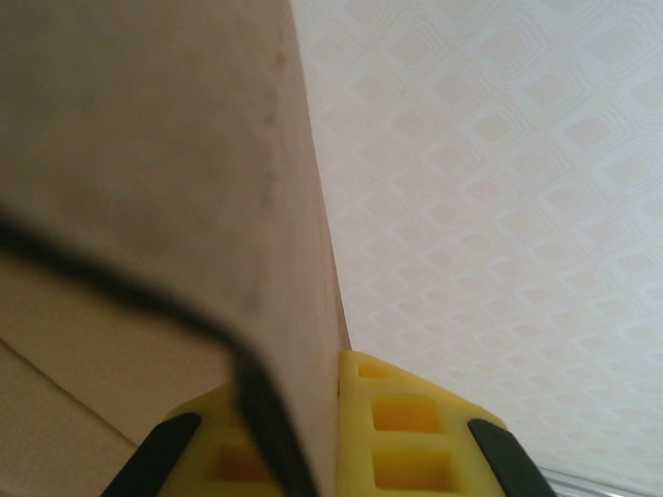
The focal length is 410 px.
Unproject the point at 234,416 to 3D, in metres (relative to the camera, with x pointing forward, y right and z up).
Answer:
(0.068, -0.016, -0.028)

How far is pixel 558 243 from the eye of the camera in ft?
1.281

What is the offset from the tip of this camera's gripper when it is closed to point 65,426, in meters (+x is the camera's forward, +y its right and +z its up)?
(0.057, -0.101, -0.039)

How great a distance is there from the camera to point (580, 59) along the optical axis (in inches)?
11.31

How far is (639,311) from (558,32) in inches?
11.62

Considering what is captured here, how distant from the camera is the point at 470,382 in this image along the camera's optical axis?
59.3cm

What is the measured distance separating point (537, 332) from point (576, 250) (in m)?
0.136

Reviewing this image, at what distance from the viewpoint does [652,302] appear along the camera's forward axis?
397mm

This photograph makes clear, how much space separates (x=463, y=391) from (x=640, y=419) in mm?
220

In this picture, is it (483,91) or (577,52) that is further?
(483,91)

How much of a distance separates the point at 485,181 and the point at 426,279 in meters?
0.150

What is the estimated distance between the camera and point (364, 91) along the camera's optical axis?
14.18 inches

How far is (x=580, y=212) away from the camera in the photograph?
1.187 feet

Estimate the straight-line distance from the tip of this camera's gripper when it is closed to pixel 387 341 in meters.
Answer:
0.518

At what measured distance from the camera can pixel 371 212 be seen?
447 mm

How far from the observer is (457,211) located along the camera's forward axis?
1.334 feet

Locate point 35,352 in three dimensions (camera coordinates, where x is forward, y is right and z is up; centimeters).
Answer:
(14.3, -10.5, -3.8)

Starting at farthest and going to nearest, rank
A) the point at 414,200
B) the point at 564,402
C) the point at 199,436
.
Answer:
the point at 564,402
the point at 414,200
the point at 199,436

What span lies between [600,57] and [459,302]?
0.292m

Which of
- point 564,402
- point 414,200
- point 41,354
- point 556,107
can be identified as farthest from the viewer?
point 564,402

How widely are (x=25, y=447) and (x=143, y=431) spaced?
4.4 cm

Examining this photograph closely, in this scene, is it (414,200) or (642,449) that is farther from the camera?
(642,449)

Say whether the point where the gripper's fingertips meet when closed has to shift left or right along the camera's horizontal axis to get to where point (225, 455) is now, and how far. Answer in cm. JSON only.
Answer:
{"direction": "left", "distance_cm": 1.6}

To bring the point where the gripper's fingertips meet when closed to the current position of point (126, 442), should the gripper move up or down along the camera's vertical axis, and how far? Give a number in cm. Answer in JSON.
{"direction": "down", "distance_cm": 5.5}

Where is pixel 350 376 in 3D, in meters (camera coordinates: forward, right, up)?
(0.078, 0.004, -0.025)

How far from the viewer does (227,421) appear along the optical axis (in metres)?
0.064

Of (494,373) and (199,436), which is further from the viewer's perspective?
(494,373)
